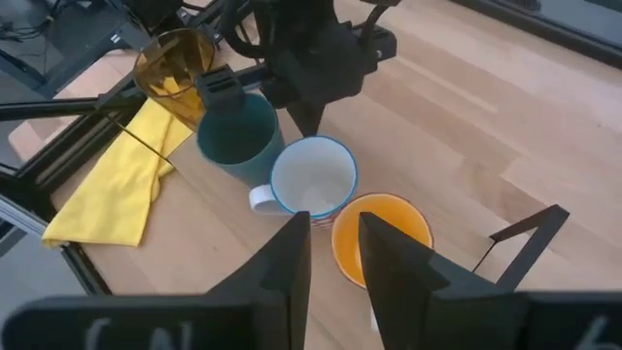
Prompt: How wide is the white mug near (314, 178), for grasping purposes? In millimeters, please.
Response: 79 mm

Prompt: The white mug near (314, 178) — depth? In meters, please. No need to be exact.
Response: 0.31 m

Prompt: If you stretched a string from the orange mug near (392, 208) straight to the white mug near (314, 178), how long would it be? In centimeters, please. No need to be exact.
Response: 8 cm

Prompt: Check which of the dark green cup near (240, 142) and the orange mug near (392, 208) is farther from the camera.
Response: the dark green cup

